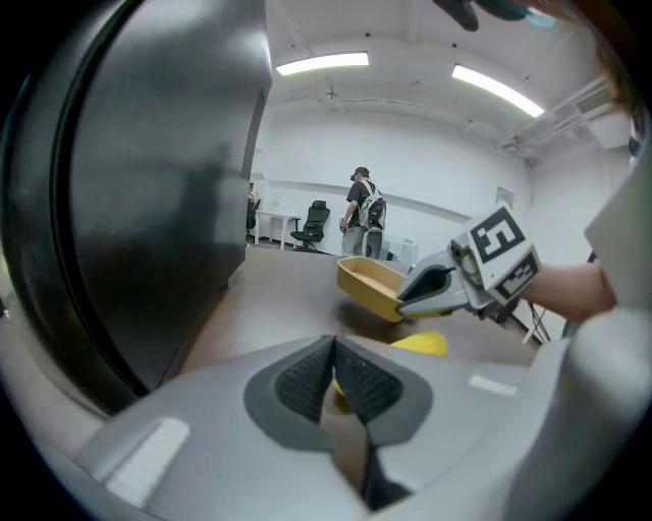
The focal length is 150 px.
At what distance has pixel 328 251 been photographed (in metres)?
3.332

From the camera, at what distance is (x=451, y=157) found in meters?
2.178

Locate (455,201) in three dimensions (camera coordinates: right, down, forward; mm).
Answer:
(2452, -1129, 2368)

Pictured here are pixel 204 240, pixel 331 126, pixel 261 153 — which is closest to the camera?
pixel 204 240

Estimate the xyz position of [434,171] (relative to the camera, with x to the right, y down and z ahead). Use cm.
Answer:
(201.9, -170.5, 236.0)

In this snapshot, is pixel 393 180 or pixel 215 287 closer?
pixel 215 287

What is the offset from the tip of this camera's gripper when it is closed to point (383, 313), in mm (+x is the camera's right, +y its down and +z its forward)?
(84, 38, 134)

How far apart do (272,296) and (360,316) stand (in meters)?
0.181

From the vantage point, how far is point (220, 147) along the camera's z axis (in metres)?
0.150

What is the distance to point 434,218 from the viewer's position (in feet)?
8.511

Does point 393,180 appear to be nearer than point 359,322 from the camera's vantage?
No

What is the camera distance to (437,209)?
254.0 centimetres

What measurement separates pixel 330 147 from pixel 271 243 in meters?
2.545

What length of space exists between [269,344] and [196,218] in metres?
0.186

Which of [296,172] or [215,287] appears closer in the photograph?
[215,287]

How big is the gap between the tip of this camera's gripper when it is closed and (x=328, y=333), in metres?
0.138

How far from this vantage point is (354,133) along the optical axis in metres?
2.593

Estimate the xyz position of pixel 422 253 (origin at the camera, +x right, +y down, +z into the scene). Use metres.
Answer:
(1.872, -0.126, 2.809)

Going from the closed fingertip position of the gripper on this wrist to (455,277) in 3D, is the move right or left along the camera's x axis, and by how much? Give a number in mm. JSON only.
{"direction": "right", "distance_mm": 158}

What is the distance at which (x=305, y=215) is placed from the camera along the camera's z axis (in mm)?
3317

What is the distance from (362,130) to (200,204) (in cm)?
360.2

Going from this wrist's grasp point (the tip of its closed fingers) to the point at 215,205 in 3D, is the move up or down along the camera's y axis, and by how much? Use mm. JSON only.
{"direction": "up", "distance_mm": 131}

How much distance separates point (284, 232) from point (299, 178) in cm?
125.9

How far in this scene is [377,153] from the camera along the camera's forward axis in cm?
257.9

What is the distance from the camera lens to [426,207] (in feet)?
8.520

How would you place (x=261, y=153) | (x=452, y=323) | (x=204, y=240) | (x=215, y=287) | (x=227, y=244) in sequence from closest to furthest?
(x=204, y=240) → (x=215, y=287) → (x=227, y=244) → (x=452, y=323) → (x=261, y=153)

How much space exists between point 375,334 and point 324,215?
3.044 meters
